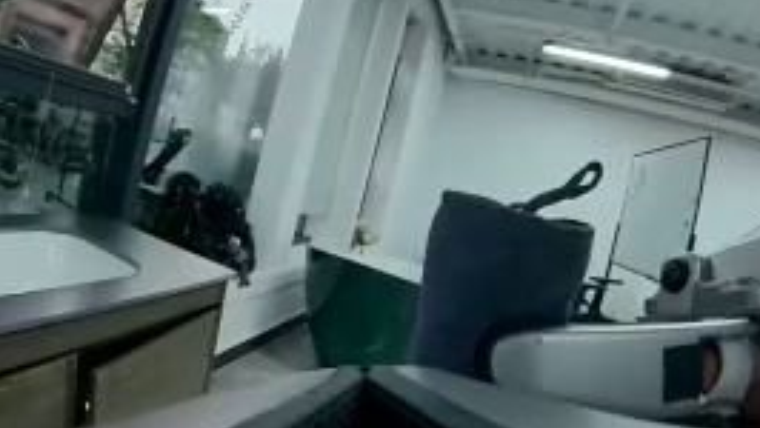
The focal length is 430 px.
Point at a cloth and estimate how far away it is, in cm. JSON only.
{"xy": [504, 272], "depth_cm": 14.2}
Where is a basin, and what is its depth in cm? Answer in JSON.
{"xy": [1, 261], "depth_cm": 63.8}
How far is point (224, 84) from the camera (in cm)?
215.9
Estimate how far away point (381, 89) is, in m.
3.256
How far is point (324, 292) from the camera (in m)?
2.090
